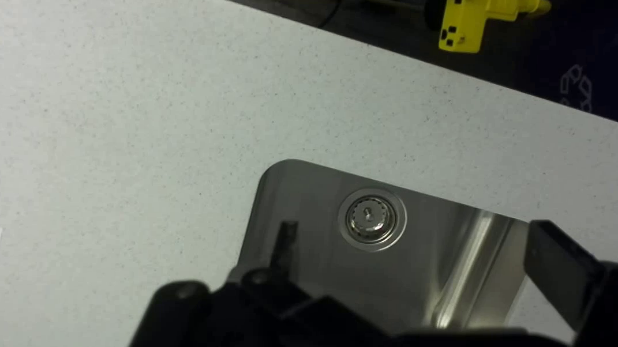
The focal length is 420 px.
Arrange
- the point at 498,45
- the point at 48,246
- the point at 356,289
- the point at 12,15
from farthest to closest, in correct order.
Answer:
the point at 498,45 → the point at 356,289 → the point at 48,246 → the point at 12,15

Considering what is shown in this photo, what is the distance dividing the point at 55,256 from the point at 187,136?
9.31 inches

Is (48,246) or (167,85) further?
(48,246)

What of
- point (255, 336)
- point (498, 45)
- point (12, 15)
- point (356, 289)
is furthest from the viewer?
point (498, 45)

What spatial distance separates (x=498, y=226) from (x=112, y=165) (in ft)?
1.853

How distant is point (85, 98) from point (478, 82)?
17.79 inches

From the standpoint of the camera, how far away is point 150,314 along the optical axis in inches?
4.02

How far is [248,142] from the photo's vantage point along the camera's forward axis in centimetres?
50.9

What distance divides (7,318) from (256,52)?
480mm

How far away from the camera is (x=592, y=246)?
1.774 ft

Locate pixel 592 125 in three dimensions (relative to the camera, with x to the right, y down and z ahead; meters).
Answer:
(0.342, -0.058, 0.497)

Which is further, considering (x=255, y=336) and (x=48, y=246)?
(x=48, y=246)

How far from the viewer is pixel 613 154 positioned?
0.506 meters

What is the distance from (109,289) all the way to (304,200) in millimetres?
304

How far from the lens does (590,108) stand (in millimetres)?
909

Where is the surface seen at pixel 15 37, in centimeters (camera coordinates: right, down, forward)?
(-32.0, -14.9, 48.0)

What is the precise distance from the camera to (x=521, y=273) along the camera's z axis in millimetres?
578

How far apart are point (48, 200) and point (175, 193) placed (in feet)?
0.505

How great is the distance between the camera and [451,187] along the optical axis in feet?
1.707

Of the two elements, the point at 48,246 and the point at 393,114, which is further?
the point at 48,246

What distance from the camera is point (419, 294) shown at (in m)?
0.732

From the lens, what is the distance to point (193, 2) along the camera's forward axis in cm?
46.8

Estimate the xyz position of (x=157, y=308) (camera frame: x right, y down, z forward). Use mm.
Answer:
(-36, 33, 103)
